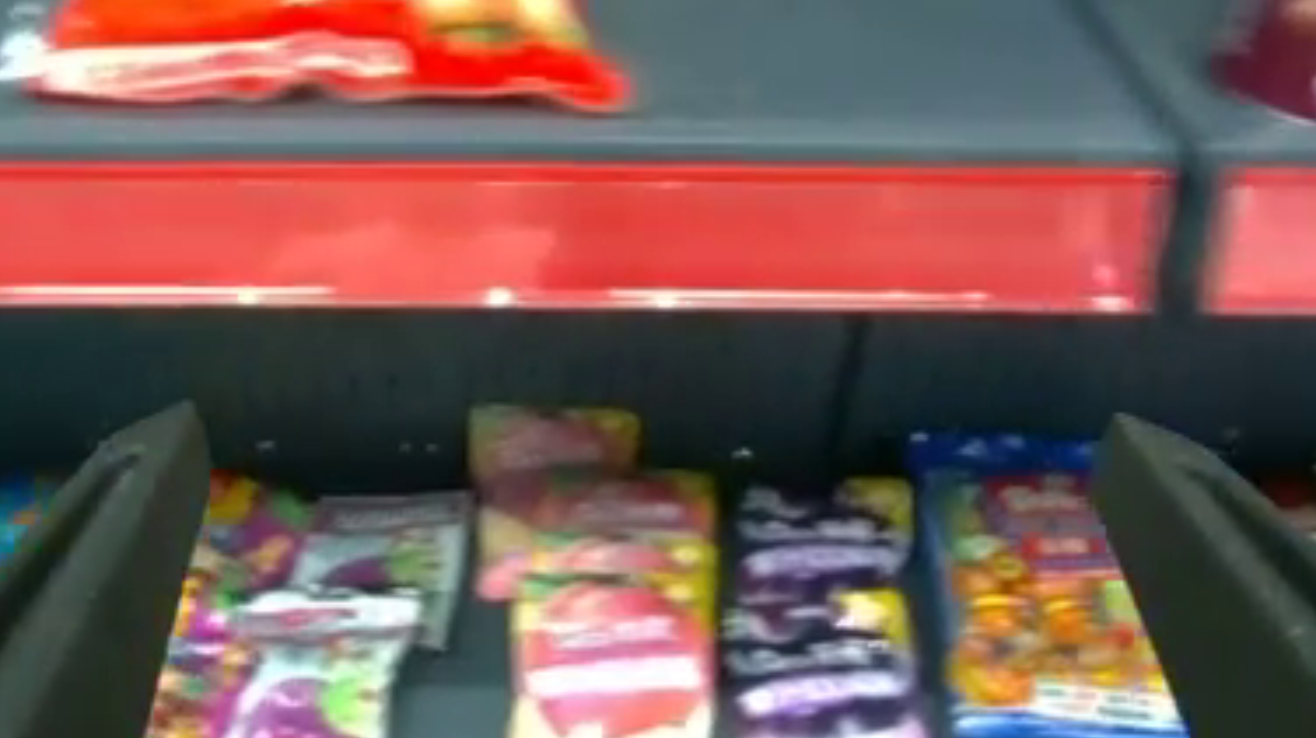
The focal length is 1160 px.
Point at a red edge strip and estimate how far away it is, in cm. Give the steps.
Location: (50, 236)
Edge pixels: (310, 300), (311, 164)
Size in pixels = √((311 − 310)² + (300 − 164)²) = 136 px
Actual size ≈ 3.8 cm
Depth = focal length × actual size / size in pixels = 1160 × 3.8 / 136 = 32.4 cm
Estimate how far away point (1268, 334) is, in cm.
74.2
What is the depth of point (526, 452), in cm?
78.1
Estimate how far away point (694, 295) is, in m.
0.33
